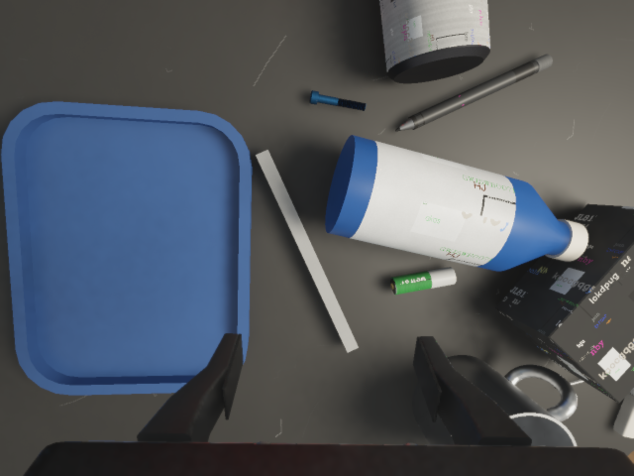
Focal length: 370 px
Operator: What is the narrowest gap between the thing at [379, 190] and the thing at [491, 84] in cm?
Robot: ~2.4 centimeters
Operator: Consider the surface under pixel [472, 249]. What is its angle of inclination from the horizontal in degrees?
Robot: ~39°
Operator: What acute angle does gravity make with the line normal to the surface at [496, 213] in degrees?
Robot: ~8°
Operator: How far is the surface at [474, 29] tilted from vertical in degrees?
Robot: ~73°
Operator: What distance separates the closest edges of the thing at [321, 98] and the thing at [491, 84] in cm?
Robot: ~2.8 centimeters
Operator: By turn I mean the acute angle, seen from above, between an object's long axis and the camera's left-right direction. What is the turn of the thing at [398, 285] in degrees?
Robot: ~8°
